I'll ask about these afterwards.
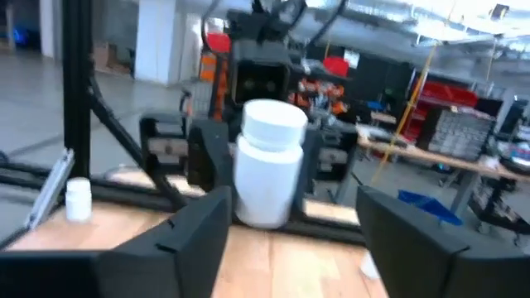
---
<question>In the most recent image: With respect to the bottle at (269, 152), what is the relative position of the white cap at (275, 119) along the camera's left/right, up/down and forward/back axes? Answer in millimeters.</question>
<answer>3 mm right / 18 mm up / 4 mm back</answer>
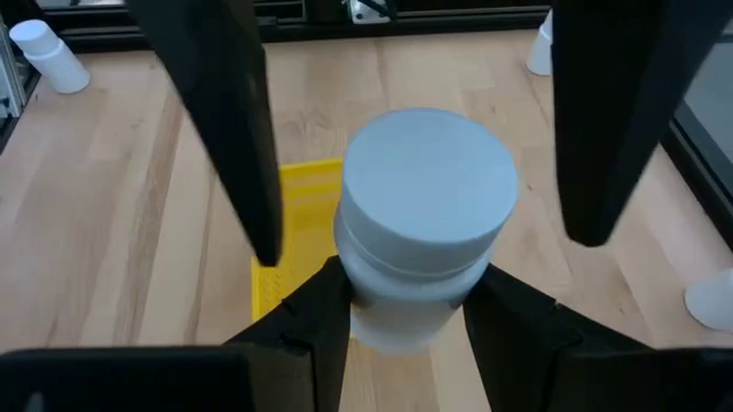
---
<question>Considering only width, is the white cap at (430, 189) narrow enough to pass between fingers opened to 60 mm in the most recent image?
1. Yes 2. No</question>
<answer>1. Yes</answer>
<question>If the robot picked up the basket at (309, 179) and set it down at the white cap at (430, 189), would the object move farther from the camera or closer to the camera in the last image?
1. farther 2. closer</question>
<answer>2. closer</answer>
